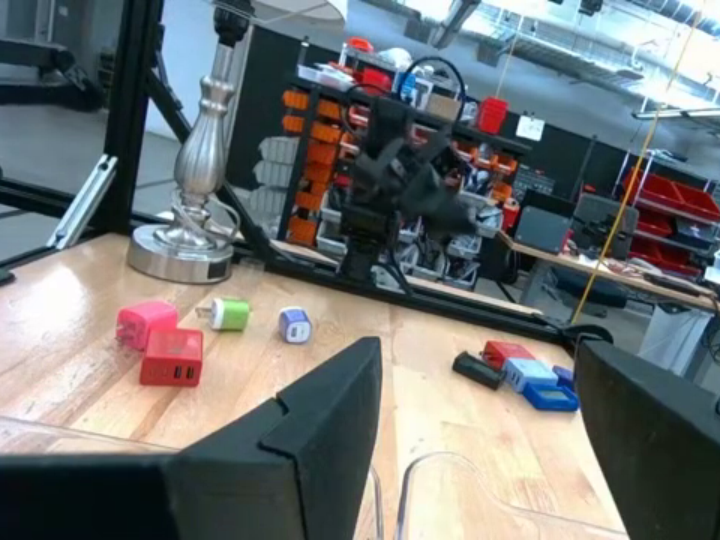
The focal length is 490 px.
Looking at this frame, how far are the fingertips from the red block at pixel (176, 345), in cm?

36.5 centimetres

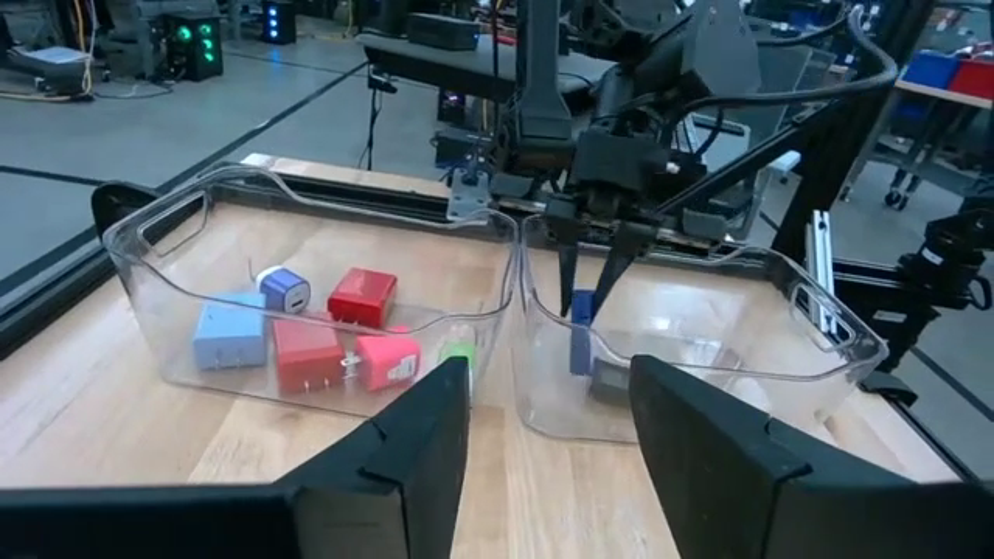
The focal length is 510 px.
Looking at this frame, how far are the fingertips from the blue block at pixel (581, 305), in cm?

28.8 centimetres

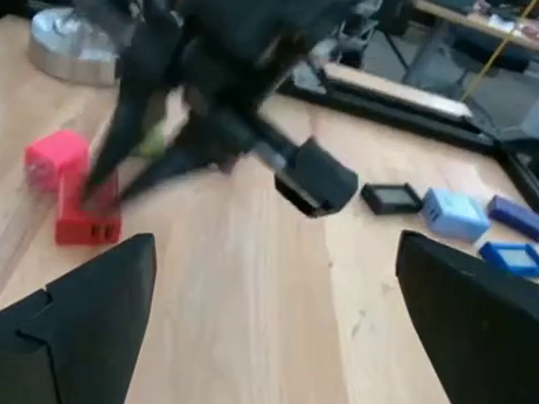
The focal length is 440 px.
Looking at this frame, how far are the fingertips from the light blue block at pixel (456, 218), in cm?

39.4 centimetres

